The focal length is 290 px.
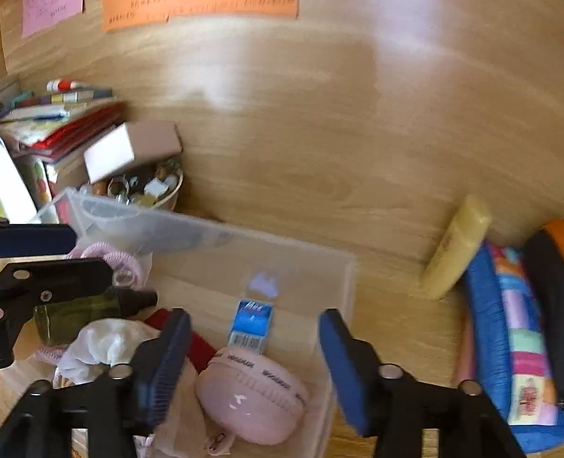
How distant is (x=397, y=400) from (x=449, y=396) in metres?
0.022

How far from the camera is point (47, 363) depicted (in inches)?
6.23

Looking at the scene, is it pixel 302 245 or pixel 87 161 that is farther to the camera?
pixel 87 161

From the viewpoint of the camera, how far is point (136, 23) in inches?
8.07

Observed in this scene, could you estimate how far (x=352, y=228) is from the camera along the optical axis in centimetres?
28.9

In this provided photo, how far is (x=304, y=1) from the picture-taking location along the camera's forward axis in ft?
0.568

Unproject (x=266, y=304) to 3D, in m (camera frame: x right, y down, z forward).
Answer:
(-0.012, 0.060, 0.226)

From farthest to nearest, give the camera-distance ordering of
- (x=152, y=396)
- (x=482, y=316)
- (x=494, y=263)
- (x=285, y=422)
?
(x=494, y=263)
(x=482, y=316)
(x=285, y=422)
(x=152, y=396)

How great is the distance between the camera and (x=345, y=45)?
189 mm

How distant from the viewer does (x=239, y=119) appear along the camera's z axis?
0.832 ft

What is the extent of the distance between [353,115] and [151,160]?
18.7cm

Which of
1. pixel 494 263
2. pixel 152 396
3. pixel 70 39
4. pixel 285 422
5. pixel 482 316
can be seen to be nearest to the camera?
pixel 152 396

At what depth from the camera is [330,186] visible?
27.0 centimetres

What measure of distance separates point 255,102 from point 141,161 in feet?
0.378

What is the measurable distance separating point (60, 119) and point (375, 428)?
30.8 centimetres

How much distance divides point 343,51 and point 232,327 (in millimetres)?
232

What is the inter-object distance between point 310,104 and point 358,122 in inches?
1.69

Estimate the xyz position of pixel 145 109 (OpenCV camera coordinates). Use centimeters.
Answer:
(-14.3, -13.1, 26.7)

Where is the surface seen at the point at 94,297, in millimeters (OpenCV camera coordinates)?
(-110, 40, 141)

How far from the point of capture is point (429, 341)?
0.216 metres

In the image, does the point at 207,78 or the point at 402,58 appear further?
the point at 207,78

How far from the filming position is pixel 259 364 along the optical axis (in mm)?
131

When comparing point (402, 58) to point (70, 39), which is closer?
point (402, 58)
